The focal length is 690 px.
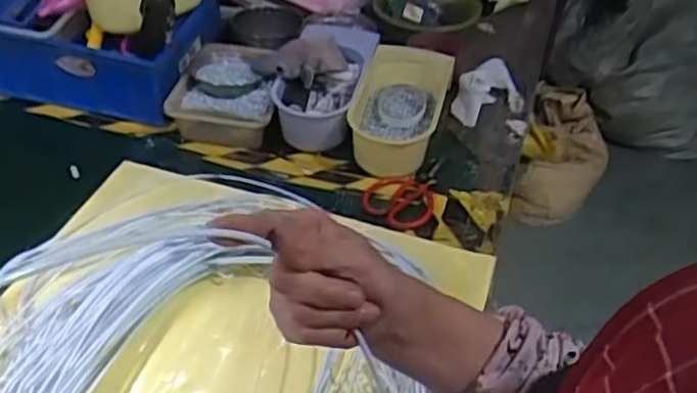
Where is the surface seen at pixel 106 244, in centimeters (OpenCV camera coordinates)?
(-32.6, 6.4, 93.3)

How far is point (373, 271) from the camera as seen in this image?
40.5cm

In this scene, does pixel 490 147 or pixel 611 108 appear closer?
pixel 490 147

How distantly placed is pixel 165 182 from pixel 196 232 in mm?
222

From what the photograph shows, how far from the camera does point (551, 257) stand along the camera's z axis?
191.8 cm

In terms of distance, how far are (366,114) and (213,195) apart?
0.968 ft

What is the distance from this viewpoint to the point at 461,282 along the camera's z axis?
0.95 meters

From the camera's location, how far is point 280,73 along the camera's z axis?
3.729 ft

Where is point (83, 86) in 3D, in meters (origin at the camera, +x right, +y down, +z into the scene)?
(-0.457, -0.189, 1.195)

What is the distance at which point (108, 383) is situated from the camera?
80.2cm

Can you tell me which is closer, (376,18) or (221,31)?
(221,31)

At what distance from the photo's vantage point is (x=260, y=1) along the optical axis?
139.4cm

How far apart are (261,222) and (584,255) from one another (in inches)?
68.27

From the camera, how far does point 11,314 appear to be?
2.874ft

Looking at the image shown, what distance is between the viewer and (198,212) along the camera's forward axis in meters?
0.98

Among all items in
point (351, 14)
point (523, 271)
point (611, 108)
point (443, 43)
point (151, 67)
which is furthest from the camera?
point (611, 108)

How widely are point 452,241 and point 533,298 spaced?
95.7 cm

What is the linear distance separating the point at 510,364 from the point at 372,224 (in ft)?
1.80

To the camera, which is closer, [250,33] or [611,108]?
[250,33]

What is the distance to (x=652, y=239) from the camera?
200.6 cm

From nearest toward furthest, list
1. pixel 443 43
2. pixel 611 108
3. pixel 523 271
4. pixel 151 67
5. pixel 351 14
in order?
pixel 151 67
pixel 443 43
pixel 351 14
pixel 523 271
pixel 611 108

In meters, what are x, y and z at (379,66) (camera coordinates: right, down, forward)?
(0.053, -0.223, 1.185)

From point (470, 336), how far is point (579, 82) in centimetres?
173.6
